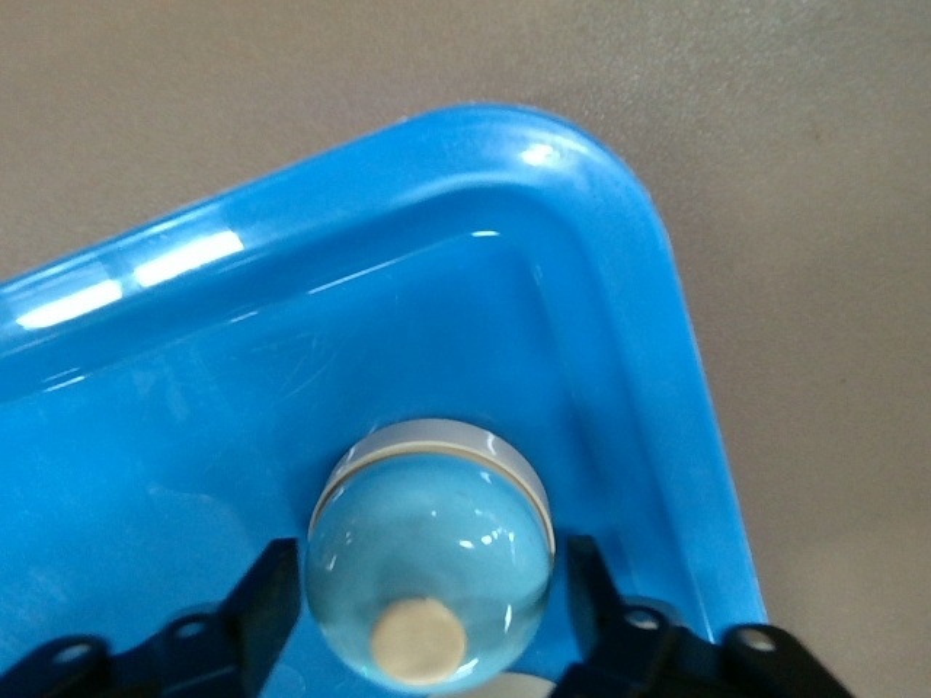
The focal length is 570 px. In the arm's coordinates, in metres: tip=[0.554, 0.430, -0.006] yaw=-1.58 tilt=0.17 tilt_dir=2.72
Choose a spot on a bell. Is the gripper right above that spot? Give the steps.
Bell: pixel (429, 560)
Going straight down, the gripper lands at: (431, 556)
Gap right in the picture ≈ 0.005 m
Gap up in the picture ≈ 0.027 m
Picture right, in the arm's axes = (cos(yaw), sin(yaw)) = (cos(-1.58), sin(-1.58)) = (-0.009, -1.000)
Picture up, in the arm's axes = (-sin(yaw), cos(yaw)) = (1.000, -0.009)
Move = gap right × picture right + gap up × picture up = 0.005 × (-0.009, -1.000) + 0.027 × (1.000, -0.009) = (0.027, -0.005) m
Goal = tip + move = (0.554, 0.430) + (0.027, -0.005) = (0.581, 0.425) m
Length of the move = √(0.027² + (-0.005)²) = 0.027 m
Lined up (within 0.02 m)? 0.027 ≥ 0.02, so no
